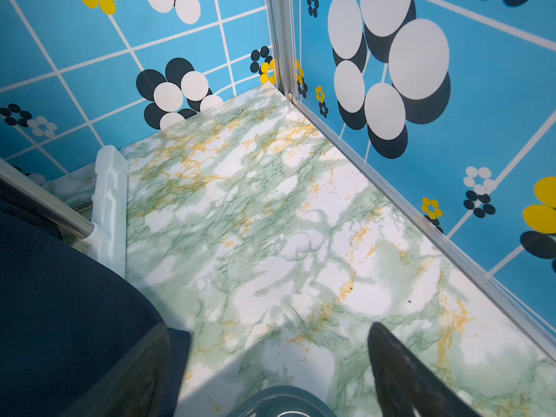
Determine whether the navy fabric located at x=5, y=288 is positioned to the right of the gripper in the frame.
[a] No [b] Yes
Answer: [a]
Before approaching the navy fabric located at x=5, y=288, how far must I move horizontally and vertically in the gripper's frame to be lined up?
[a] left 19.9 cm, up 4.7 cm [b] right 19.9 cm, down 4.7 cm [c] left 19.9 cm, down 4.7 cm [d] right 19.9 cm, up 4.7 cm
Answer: [c]
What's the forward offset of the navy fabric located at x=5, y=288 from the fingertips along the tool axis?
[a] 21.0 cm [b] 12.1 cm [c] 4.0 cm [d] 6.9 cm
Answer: [d]
